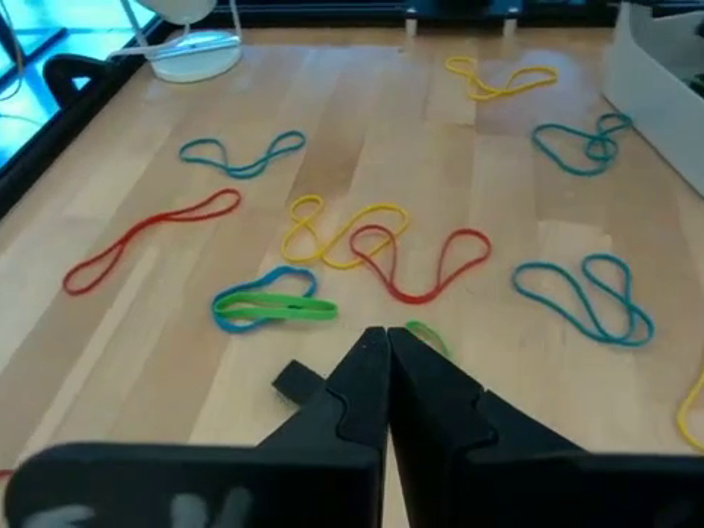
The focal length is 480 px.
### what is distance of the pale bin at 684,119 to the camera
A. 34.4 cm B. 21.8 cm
A. 34.4 cm

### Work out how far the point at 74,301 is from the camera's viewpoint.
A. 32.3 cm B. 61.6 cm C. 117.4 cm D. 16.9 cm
A. 32.3 cm

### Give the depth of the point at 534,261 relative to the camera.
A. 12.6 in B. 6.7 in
A. 12.6 in

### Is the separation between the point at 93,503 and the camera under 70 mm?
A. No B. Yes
B. Yes

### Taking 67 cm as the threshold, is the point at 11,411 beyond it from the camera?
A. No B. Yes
A. No

